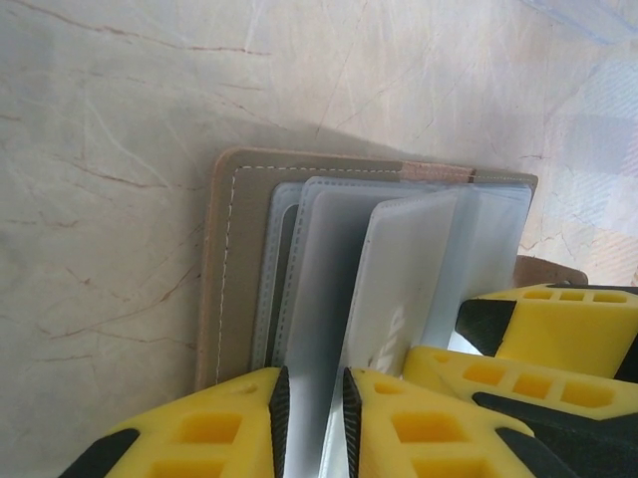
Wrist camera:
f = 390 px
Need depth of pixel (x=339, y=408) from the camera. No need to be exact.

109 millimeters

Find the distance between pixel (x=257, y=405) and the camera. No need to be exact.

70 millimeters

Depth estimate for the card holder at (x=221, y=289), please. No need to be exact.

81 millimeters

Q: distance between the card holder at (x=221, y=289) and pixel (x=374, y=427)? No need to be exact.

39 millimeters

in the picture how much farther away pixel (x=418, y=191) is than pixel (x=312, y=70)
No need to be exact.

33 millimeters

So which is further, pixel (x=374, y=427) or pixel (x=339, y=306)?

pixel (x=339, y=306)

